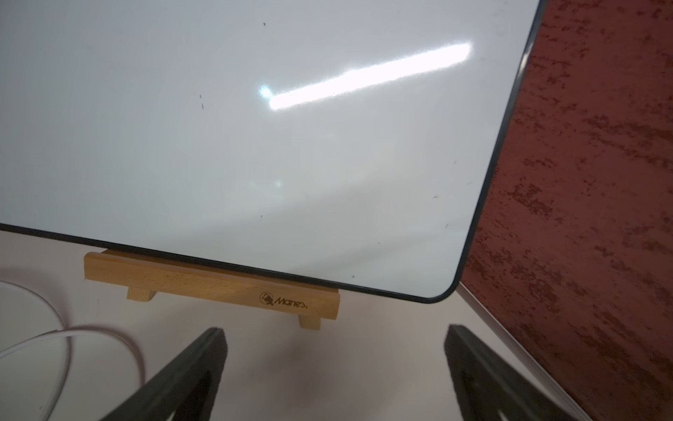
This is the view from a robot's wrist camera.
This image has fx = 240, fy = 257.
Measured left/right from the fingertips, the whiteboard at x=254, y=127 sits 2.3 inches to the left.
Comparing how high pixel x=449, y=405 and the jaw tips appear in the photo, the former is lower.
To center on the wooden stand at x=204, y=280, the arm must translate left.
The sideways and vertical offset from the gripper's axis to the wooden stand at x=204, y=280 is 3.8 inches to the left and 1.5 inches down.
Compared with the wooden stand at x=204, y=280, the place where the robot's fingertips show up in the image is lower.
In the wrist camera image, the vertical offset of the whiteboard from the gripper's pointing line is 2.4 inches up.
